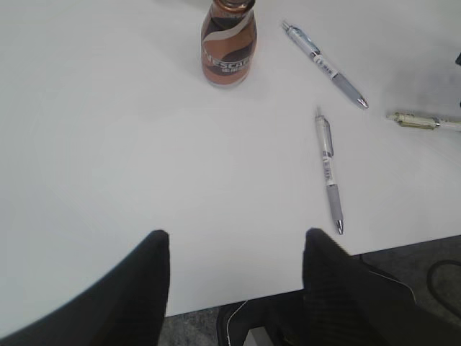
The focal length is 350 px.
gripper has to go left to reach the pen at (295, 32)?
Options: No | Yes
No

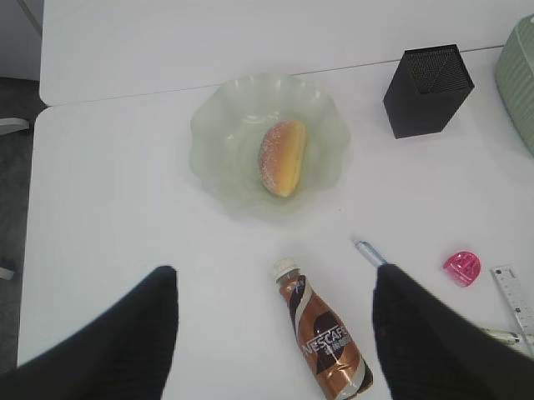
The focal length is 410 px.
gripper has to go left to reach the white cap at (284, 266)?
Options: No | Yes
No

